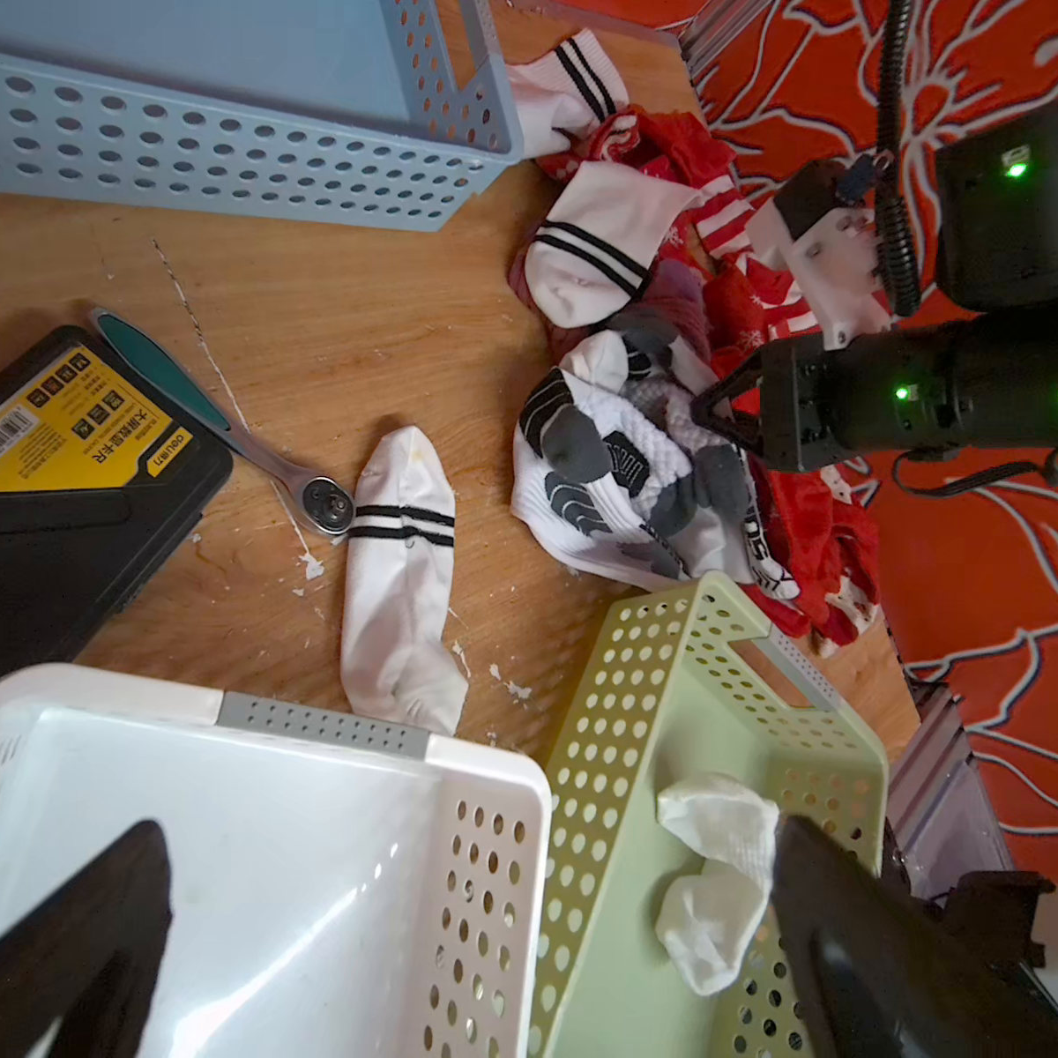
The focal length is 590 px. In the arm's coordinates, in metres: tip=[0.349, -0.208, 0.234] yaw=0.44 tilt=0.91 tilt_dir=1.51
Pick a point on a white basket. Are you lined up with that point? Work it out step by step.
White basket: at (353, 835)
Spot straight below the gripper: (223, 757)
Error right in the image ≈ 0.063 m
Error up in the image ≈ -0.037 m
Image right, in the arm's axes = (cos(yaw), sin(yaw)) = (cos(0.44), sin(0.44)) = (0.905, 0.426)
Image up, in the arm's axes = (-sin(yaw), cos(yaw)) = (-0.426, 0.905)
Move = error right × image right + error up × image up = 0.063 × (0.905, 0.426) + (-0.037) × (-0.426, 0.905) = (0.073, -0.007) m
New position = tip + move = (0.349, -0.208) + (0.073, -0.007) = (0.422, -0.215) m
Distance to move = √(0.073² + (-0.007)²) = 0.073 m
Lined up (within 0.02 m)? 0.073 ≥ 0.02, so no
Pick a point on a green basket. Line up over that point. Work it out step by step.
Green basket: at (659, 641)
Spot straight below the gripper: (223, 757)
Error right in the image ≈ 0.219 m
Error up in the image ≈ 0.053 m
Image right, in the arm's axes = (cos(yaw), sin(yaw)) = (cos(0.44), sin(0.44)) = (0.905, 0.426)
Image up, in the arm's axes = (-sin(yaw), cos(yaw)) = (-0.426, 0.905)
Move = error right × image right + error up × image up = 0.219 × (0.905, 0.426) + 0.053 × (-0.426, 0.905) = (0.176, 0.141) m
New position = tip + move = (0.349, -0.208) + (0.176, 0.141) = (0.525, -0.067) m
Distance to move = √(0.176² + 0.141²) = 0.226 m
Lined up to begin with (within 0.02 m)? 0.226 ≥ 0.02, so no
